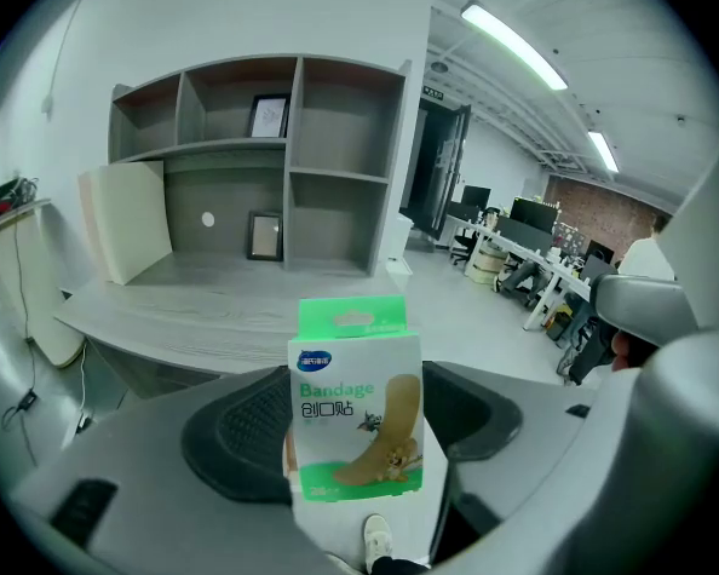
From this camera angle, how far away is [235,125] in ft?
1.121

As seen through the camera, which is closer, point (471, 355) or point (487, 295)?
point (471, 355)

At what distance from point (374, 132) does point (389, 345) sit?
0.588 m

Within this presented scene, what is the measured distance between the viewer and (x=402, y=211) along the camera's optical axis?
13.055ft

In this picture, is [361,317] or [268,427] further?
[361,317]

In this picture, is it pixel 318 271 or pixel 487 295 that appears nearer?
pixel 318 271

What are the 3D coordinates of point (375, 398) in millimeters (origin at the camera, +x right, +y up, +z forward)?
(9, -57, 86)

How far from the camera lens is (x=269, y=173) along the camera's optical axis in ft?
1.464

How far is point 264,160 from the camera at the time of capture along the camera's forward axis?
417 millimetres

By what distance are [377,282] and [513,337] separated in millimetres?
1876

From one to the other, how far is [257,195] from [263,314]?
38.0 centimetres

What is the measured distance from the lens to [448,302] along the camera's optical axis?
190.2cm

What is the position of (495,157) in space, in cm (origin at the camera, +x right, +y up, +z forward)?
(270.8, 249.0, 264.1)

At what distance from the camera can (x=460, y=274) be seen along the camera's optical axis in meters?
2.702

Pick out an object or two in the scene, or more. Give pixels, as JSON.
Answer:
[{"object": "leaning white board", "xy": [126, 220]}]

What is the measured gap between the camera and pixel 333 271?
0.544m

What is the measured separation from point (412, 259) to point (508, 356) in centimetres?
189.5

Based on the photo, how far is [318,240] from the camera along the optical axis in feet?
1.928
